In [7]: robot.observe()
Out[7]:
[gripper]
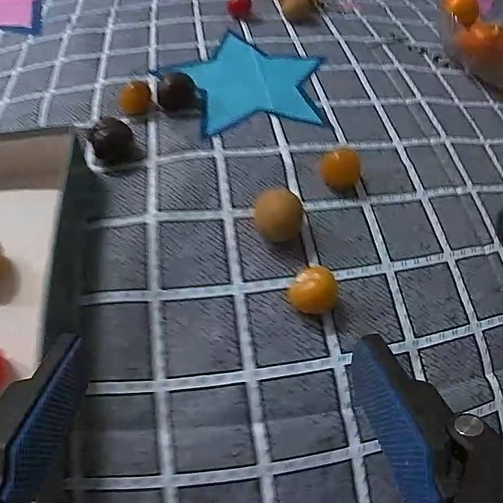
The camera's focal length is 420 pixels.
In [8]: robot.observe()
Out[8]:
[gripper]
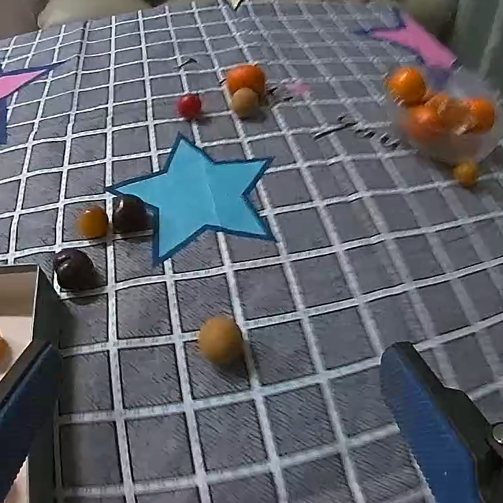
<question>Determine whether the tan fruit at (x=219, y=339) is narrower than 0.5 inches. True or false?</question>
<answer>false</answer>
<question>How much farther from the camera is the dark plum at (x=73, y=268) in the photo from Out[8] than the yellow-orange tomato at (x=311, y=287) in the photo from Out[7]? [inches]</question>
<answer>3.1 inches</answer>
